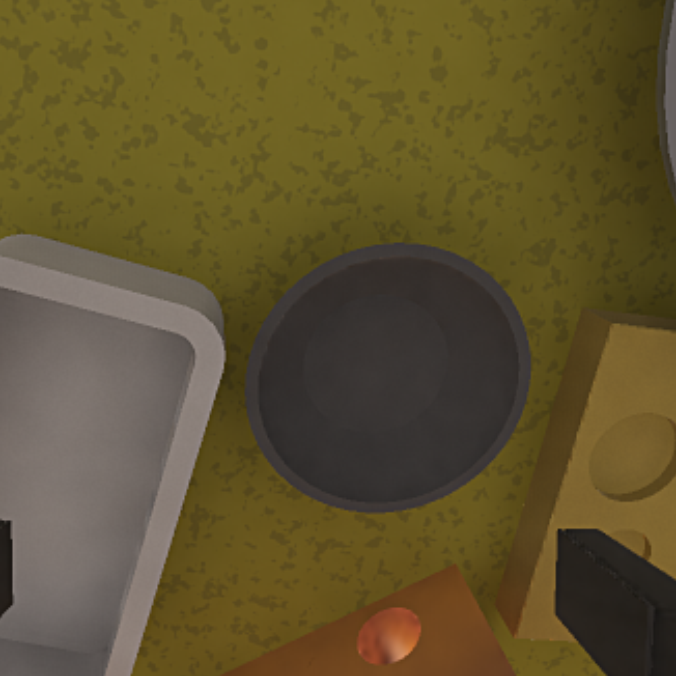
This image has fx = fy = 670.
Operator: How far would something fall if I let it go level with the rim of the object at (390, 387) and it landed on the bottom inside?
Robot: roughly 0.7 inches
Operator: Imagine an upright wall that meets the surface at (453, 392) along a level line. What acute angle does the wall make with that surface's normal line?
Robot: roughly 38°
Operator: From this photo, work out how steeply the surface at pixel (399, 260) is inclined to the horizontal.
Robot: roughly 53°
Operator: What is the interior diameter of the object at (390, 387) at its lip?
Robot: roughly 2.9 inches
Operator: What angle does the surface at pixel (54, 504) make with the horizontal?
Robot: roughly 0°
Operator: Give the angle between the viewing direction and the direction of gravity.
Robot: roughly 21°
